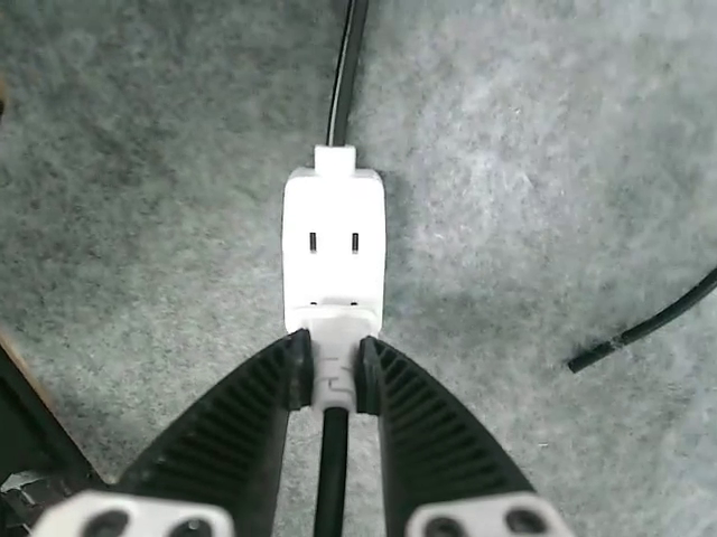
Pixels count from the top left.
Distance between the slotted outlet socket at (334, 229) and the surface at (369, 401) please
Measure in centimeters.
4.7 cm
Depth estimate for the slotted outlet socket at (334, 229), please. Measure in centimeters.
13.7 cm
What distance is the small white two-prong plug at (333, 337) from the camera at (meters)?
0.132 m
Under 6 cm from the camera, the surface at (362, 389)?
no
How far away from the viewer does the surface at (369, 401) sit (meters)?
0.116 m
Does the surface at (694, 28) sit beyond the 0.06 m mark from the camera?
yes
